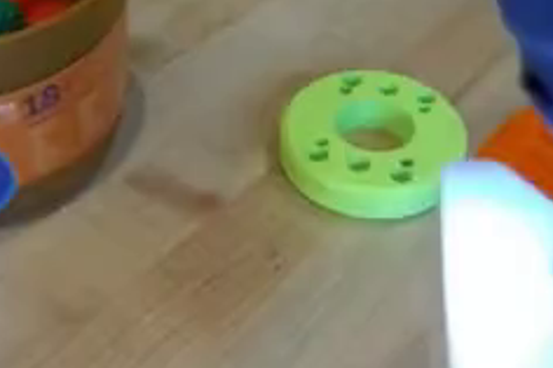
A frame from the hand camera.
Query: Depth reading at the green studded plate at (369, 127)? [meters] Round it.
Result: Approx. 0.42 metres.
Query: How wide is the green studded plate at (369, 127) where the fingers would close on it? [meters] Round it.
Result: Approx. 0.09 metres.
